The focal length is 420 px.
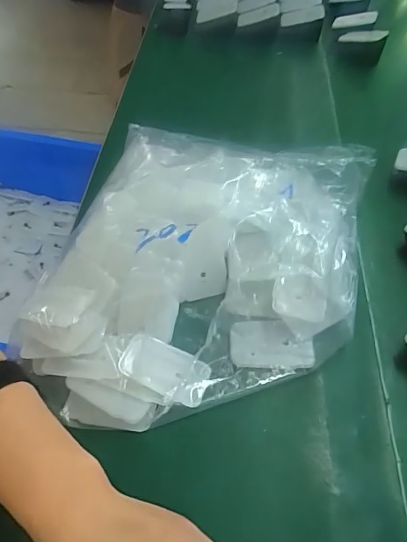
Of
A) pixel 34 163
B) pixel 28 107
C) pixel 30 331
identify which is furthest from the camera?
pixel 28 107

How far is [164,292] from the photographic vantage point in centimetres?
36.2

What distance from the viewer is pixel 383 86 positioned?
1.402m

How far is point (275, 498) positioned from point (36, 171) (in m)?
0.664

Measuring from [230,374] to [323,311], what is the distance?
9.2 centimetres

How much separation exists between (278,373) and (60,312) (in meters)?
0.187

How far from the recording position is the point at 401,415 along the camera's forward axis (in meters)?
0.334

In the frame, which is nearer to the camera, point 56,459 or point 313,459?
point 56,459

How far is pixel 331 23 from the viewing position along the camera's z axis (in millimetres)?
642

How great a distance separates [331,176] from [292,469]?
0.880 feet

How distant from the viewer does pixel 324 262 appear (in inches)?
13.64

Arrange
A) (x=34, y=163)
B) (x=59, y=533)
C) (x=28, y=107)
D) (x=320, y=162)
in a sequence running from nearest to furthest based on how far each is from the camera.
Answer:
(x=59, y=533) < (x=320, y=162) < (x=34, y=163) < (x=28, y=107)

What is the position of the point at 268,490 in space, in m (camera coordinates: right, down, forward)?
(0.046, 0.155, 0.299)

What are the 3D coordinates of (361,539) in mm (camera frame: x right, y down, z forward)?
(103, 175, 277)

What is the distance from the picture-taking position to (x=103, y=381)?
1.065 feet

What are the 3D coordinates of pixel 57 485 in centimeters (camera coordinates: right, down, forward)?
(-8.4, 12.4, 24.4)

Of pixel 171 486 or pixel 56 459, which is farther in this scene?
pixel 171 486

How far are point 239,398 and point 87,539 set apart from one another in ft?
0.469

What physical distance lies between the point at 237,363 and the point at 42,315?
16.6 cm

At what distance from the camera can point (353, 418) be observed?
0.320m

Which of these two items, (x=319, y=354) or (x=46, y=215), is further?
(x=46, y=215)

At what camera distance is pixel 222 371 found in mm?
341

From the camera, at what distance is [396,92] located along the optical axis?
1413 millimetres
